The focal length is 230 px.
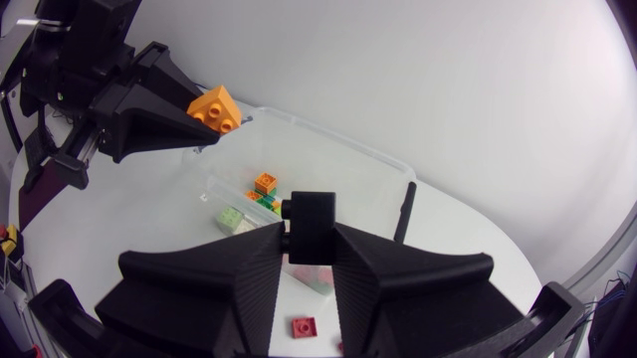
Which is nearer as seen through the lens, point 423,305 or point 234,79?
point 423,305

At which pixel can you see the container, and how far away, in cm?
(342, 158), 35.6 cm

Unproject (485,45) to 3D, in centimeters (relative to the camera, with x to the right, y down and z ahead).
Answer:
(38.1, -26.6, 32.5)

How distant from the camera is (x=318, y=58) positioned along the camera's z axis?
560 mm

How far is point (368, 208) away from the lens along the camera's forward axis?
0.372 metres

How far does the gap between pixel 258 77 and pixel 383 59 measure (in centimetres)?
41.0

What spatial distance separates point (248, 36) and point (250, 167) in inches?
18.60

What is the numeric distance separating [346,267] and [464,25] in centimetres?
53.2

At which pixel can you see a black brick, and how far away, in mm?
(311, 224), 99 mm

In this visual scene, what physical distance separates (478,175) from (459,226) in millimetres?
151

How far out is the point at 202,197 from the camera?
0.433m

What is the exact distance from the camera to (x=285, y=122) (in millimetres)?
376

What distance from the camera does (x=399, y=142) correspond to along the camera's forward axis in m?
0.575

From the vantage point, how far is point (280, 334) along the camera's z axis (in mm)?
263

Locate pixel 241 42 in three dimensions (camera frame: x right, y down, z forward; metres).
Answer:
(-0.226, -0.417, 0.646)

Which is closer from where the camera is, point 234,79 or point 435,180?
point 435,180

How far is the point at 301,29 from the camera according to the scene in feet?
1.745

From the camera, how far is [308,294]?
0.319 m

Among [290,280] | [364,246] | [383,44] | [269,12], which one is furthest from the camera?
[269,12]
